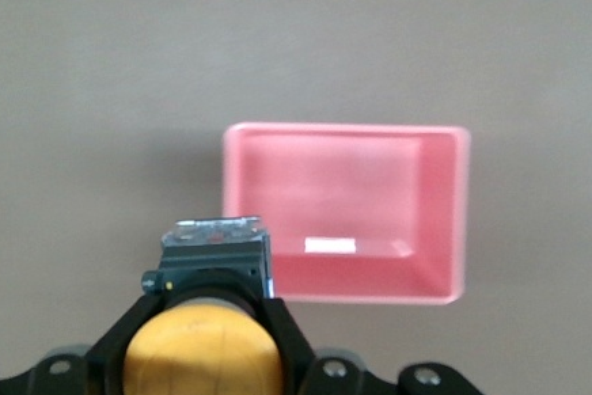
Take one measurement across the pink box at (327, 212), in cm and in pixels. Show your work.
Physical size ≈ 14.9 cm
Opposite edges: (224, 210), (464, 216)
Size in the image = √((464 − 224)² + (216 − 210)²) = 240 px
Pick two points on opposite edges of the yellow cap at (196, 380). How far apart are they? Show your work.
Physical size ≈ 3.7 cm
Opposite edges: (124, 380), (281, 380)
Size in the image = 281 − 124 = 157 px
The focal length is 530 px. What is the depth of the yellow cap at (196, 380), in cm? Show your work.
Distance from the camera = focal length × physical size / size in the image = 530 × 3.7 / 157 = 12.5 cm
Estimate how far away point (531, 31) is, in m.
0.383
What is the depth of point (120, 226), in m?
0.397
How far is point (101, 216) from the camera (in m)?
0.397
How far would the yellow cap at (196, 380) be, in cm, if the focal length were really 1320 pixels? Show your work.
Distance from the camera = focal length × physical size / size in the image = 1320 × 3.7 / 157 = 31.1 cm
